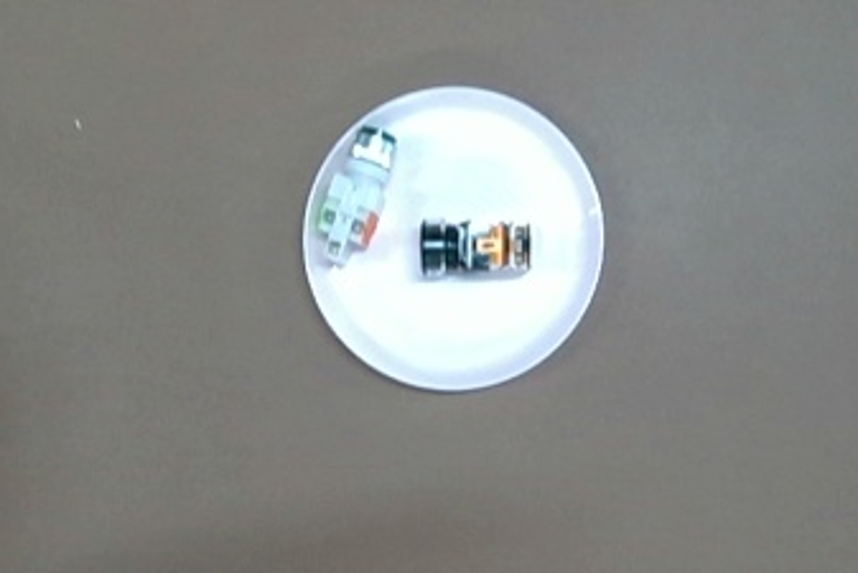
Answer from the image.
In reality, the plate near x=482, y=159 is 18.4 centimeters wide.
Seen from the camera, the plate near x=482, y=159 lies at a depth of 61.4 centimeters.
